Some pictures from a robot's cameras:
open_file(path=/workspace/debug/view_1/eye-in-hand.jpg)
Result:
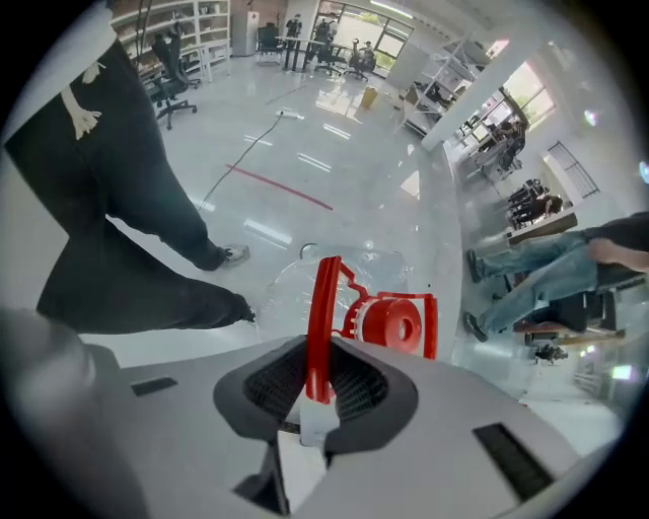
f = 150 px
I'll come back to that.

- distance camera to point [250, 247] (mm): 861
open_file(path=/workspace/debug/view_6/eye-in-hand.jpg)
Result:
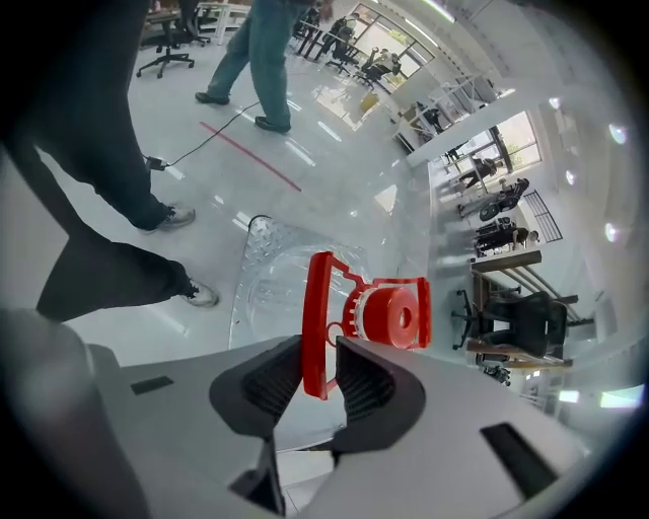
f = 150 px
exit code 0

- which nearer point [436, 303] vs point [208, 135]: point [208, 135]
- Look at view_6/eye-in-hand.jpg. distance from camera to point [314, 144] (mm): 1062
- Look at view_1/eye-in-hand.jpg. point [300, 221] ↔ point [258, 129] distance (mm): 1053
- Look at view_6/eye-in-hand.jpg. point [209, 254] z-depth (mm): 622
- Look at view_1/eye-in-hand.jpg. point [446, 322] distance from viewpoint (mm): 851
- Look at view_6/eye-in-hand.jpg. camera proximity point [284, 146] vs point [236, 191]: point [236, 191]
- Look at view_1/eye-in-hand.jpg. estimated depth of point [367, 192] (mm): 1177
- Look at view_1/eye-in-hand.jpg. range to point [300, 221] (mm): 970
